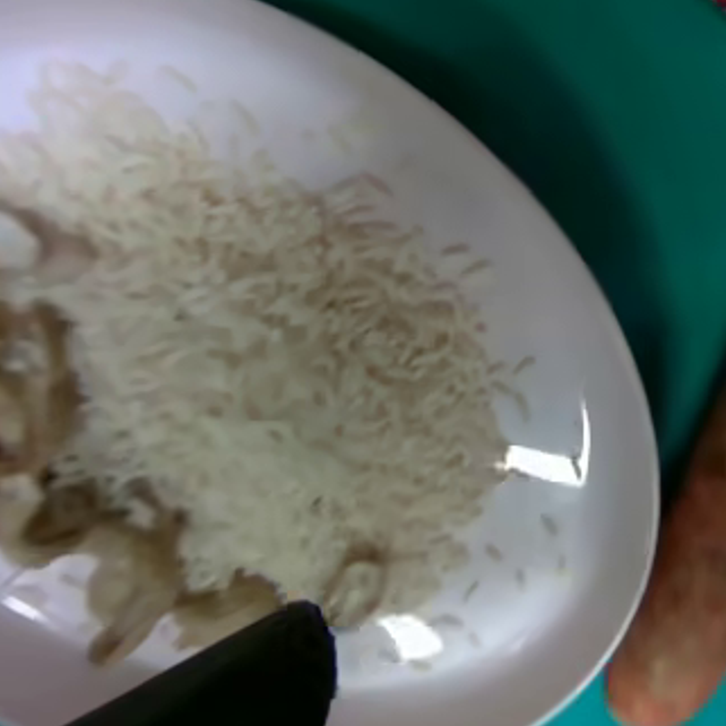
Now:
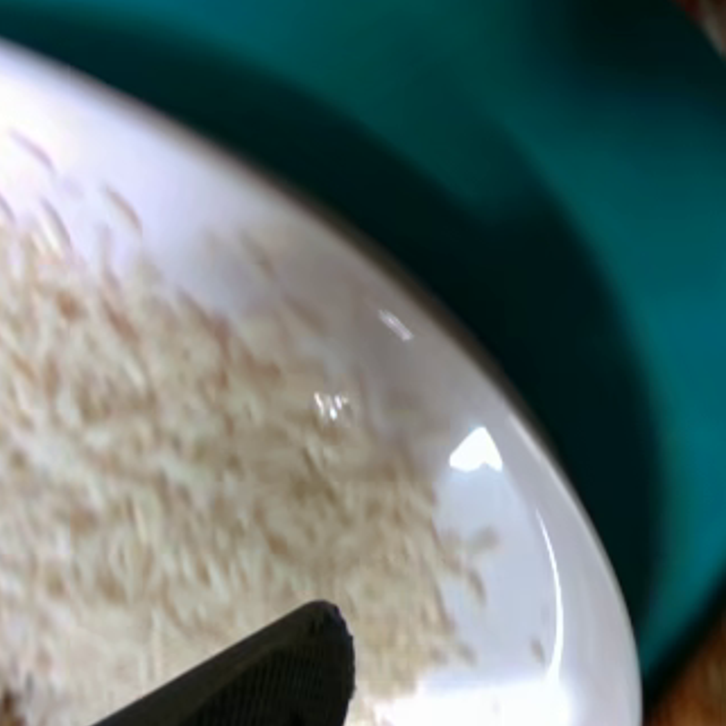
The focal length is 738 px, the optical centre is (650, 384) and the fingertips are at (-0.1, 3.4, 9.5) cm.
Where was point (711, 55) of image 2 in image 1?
out of view
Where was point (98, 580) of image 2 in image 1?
[245, 406]
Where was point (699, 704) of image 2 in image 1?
[704, 467]
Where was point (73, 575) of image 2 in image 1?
[227, 402]
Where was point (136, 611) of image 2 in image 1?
[272, 432]
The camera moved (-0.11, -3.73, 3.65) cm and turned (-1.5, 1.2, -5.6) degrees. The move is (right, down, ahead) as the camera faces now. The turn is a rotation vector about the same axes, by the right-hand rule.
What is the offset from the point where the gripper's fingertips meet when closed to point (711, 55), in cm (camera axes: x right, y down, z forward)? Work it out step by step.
In image 1: out of view, so can't triangulate
Depth by eye ≈ 8.6 cm
Right of the camera = (x − centre x) × depth ÷ focal length = (711 − 650) × 8.6 ÷ 738 = 0.7 cm
Down from the camera = (y − centre y) × depth ÷ focal length = (55 − 384) × 8.6 ÷ 738 = -3.8 cm
From the fingertips = (right, down, depth) − fingertips = (0.7, -3.8, 8.6) − (-0.1, 3.4, 9.5) = (0.8, -7.2, -0.9) cm
Between the fingers? no
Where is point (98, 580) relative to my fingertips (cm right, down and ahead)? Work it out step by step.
In image 1: (245, 406)
Lens distortion: small
Without the rotation = (245, 406) rotated by (1.5, -1.2, 5.6) degrees = (225, 346)
Disparity in y = 346 − 580 = -234 px
Pixels from centre = 346 − 384 = -38 px
Depth = (focal length × move down − pixels from centre × move ahead) ÷ disparity = (738 × (-3.73) − (-38) × 3.65) ÷ (-234) = (-2752.74 − (-138.7)) ÷ (-234) = -2614.04 ÷ (-234) = 11.2 cm
Right of the camera = (x − centre x) × depth ÷ focal length = (98 − 650) × 11.2 ÷ 738 = -8.4 cm
Down from the camera = (y − centre y) × depth ÷ focal length = (580 − 384) × 11.2 ÷ 738 = 3.0 cm
From the fingertips = (right, down, depth) − fingertips = (-8.4, 3.0, 11.2) − (-0.1, 3.4, 9.5) = (-8.3, -0.4, 1.7) cm
Between the fingers? no
